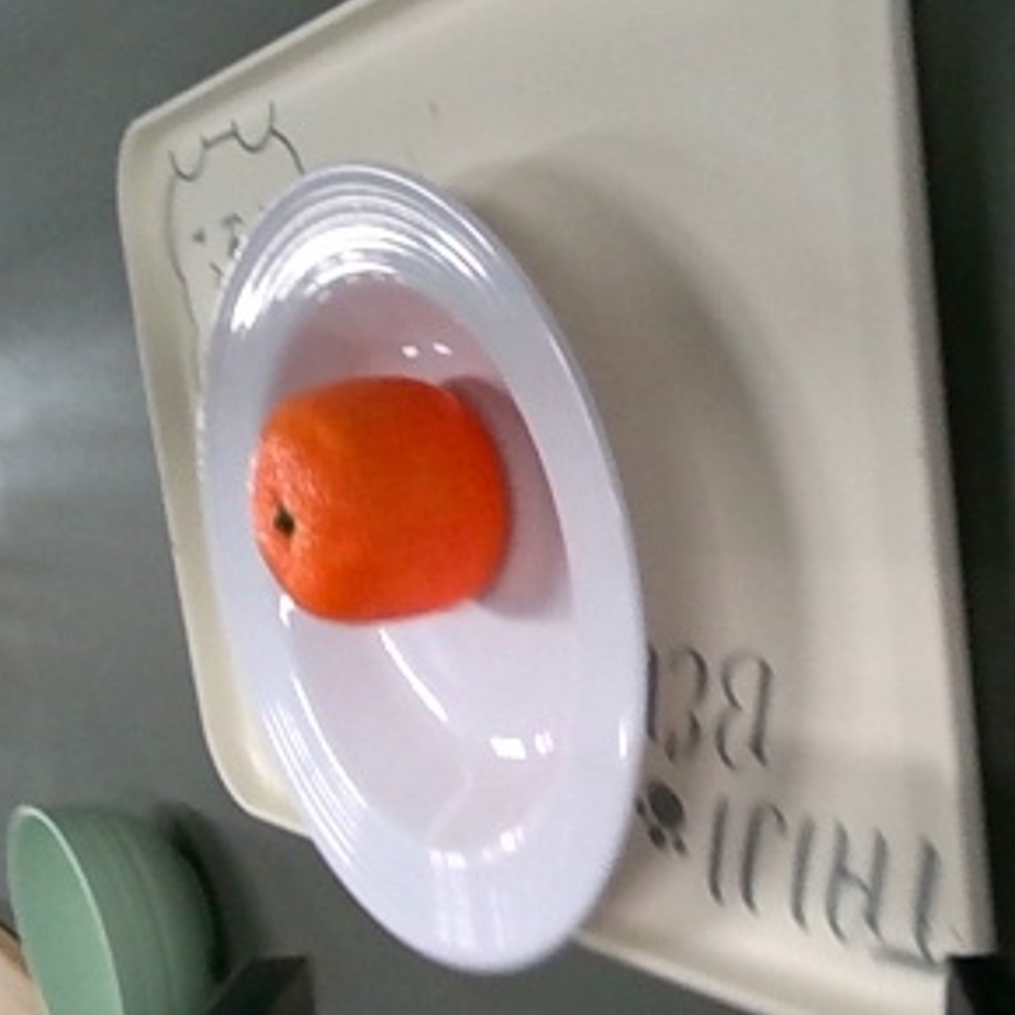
The real width of the orange is roughly 0.07 m.
The distance between the lens and the orange is 0.34 m.
From the lens, the plate at (456, 750) is about 0.41 m away.
